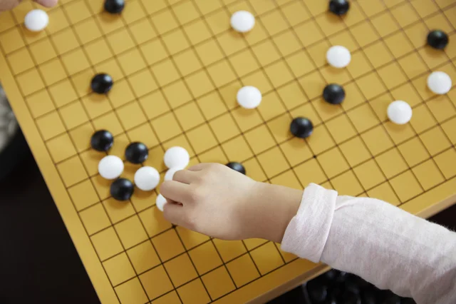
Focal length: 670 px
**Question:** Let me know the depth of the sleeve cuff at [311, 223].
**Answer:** That's 23.5 in.

